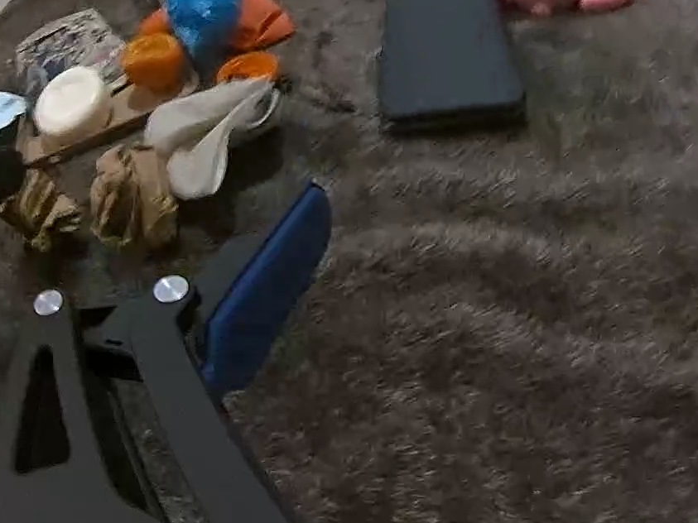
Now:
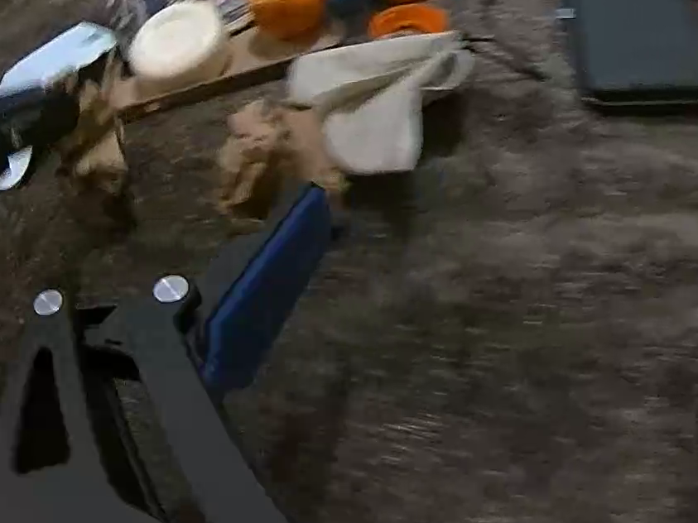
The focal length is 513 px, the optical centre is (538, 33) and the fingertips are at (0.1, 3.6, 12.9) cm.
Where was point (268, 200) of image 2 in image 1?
[124, 223]
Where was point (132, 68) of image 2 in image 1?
[38, 127]
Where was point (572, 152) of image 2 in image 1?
[366, 172]
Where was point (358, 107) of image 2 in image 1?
[195, 145]
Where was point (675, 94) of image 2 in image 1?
[459, 114]
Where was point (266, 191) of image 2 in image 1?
[121, 216]
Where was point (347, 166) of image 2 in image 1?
[179, 193]
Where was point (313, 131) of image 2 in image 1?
[155, 167]
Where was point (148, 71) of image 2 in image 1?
[49, 129]
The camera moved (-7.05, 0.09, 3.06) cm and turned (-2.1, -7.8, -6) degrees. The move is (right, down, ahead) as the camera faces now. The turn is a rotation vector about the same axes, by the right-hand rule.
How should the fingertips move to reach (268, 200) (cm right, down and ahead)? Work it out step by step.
In image 1: (124, 223)
Lens distortion: too large to triangulate
Depth by eye ≈ 14.8 cm
Right of the camera ≈ -9.0 cm
Down from the camera ≈ 5.6 cm
Offset = (right, down, depth) - fingertips = (-9.0, 5.6, 14.8) - (0.1, 3.6, 12.9) = (-9.1, 2.0, 1.9) cm
Would the fingertips close on that exact spot? no
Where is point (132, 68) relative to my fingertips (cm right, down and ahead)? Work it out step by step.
In image 1: (38, 127)
Lens distortion: too large to triangulate
Depth by eye ≈ 20.7 cm
Right of the camera ≈ -21.4 cm
Down from the camera ≈ 1.8 cm
Offset = (right, down, depth) - fingertips = (-21.4, 1.8, 20.7) - (0.1, 3.6, 12.9) = (-21.5, -1.8, 7.8) cm
Would the fingertips close on that exact spot? no
